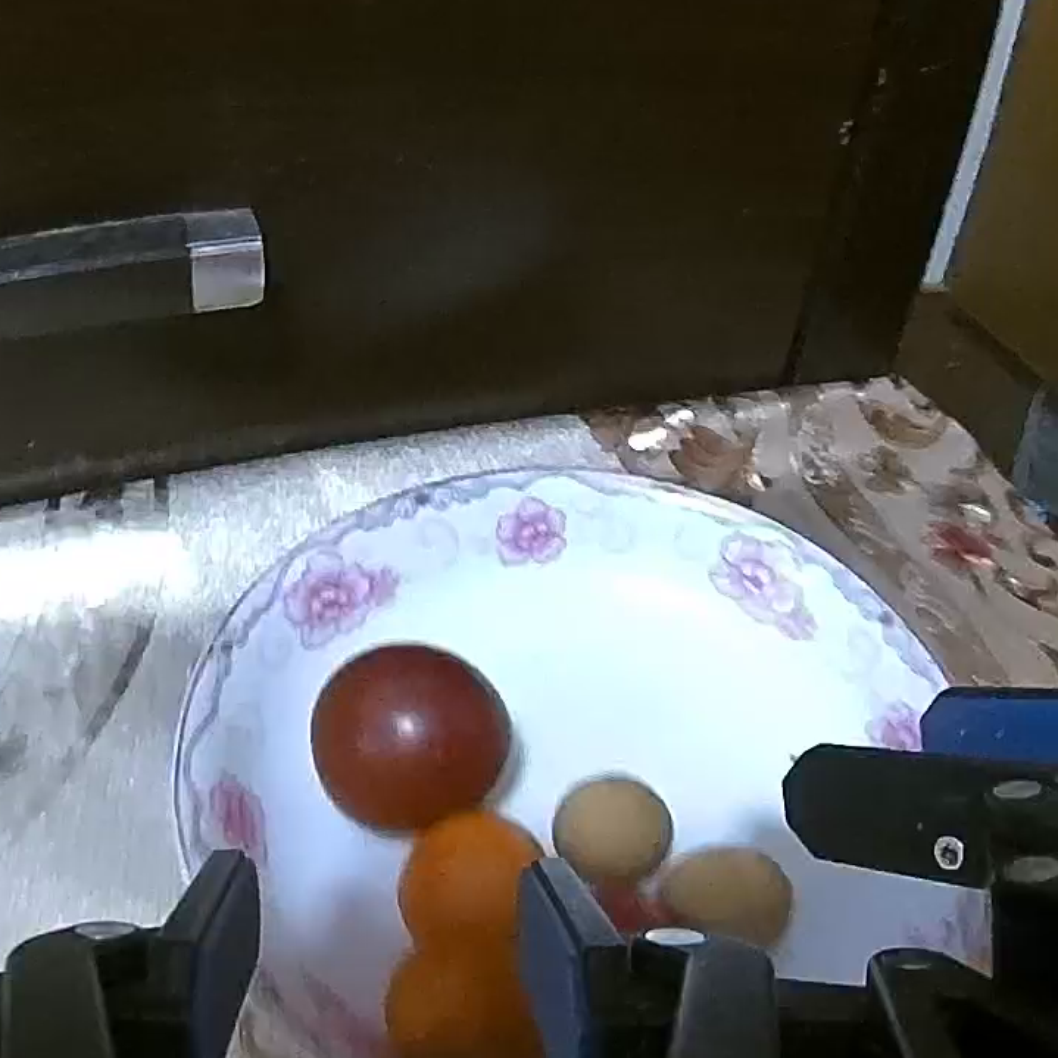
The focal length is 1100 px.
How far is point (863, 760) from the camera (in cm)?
15.0
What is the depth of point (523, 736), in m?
0.254
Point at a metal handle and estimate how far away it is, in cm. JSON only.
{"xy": [78, 280], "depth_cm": 23.6}
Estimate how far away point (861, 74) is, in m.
0.262
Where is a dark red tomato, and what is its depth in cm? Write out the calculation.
Pixel: (409, 733)
Edge pixels: (315, 772), (501, 698)
Apparent span = √((501 - 315)² + (772 - 698)²) = 200 px
Physical span ≈ 4.1 cm
Depth = focal length × physical span / apparent span = 1100 × 4.1 / 200 = 22.6 cm
